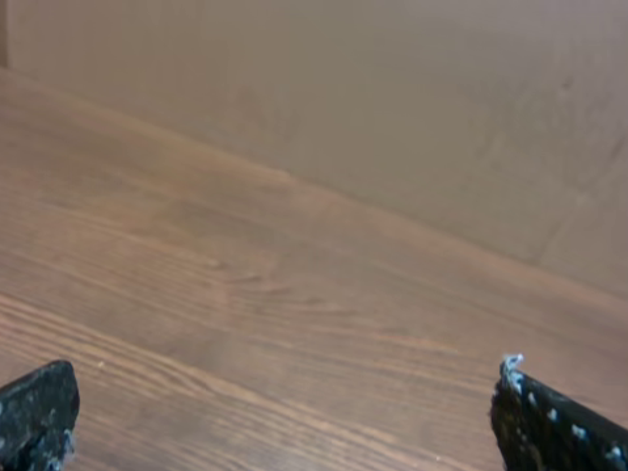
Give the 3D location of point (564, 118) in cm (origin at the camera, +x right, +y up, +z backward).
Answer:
(31.2, 14.6, -54.5)

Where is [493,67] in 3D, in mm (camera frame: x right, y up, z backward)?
(218, 204, -527)

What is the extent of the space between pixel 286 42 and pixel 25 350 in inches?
17.82

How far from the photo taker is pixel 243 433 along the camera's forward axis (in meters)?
0.260

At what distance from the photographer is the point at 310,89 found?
1.858 feet

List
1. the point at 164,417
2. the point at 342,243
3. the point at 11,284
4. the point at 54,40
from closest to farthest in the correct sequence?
the point at 164,417
the point at 11,284
the point at 342,243
the point at 54,40

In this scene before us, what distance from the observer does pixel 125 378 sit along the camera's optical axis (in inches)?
10.33

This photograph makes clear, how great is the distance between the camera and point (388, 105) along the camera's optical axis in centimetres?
56.3

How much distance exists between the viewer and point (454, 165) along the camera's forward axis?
23.23 inches

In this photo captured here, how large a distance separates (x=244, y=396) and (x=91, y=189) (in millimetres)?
275

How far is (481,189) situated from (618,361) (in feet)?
0.841

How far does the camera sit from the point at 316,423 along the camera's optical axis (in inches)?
11.24

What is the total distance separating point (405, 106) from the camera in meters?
0.562

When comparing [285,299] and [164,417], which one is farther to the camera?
[285,299]

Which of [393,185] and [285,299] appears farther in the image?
[393,185]

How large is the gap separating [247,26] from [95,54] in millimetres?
226

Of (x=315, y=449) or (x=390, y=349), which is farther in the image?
(x=390, y=349)

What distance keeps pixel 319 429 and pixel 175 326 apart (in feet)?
0.416

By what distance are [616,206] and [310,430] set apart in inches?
21.20

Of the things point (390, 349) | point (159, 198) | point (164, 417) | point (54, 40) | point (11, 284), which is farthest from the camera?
point (54, 40)

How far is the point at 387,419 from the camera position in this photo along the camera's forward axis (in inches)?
12.14

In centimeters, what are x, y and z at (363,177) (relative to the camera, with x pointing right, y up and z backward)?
(7.0, 8.2, -61.3)

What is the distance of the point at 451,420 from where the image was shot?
32.9 centimetres
